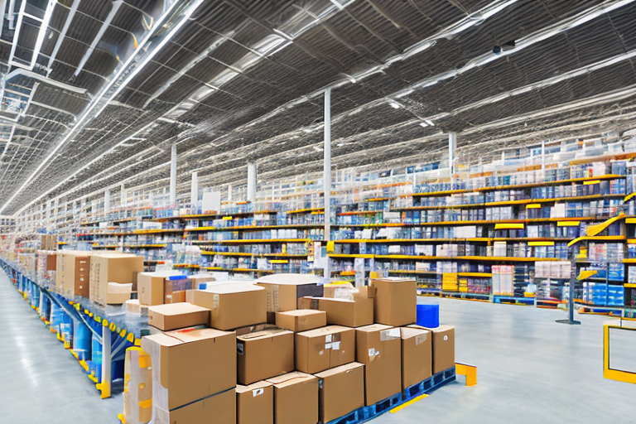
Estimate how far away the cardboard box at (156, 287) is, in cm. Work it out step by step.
Endpoints: (137, 274), (181, 274)
Real span ≈ 35.2 cm
Span in the image = 181 - 137 = 44 px
Focal length ≈ 390 px
Depth = focal length × real span / span in the image = 390 × 35.2 / 44 = 312.0 cm
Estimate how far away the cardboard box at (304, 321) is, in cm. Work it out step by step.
Endpoints: (275, 324), (326, 317)
Real span ≈ 36.5 cm
Span in the image = √((326 - 275)² + (324 - 317)²) = 51 px
Depth = focal length × real span / span in the image = 390 × 36.5 / 51 = 279.1 cm
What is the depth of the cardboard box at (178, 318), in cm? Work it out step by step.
Endpoints: (149, 319), (210, 313)
Real span ≈ 37.5 cm
Span in the image = √((210 - 149)² + (319 - 313)²) = 61 px
Depth = focal length × real span / span in the image = 390 × 37.5 / 61 = 239.8 cm
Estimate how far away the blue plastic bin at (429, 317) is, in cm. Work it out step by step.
Endpoints: (427, 303), (427, 328)
Real span ≈ 22.5 cm
Span in the image = 328 - 303 = 25 px
Depth = focal length × real span / span in the image = 390 × 22.5 / 25 = 351.0 cm
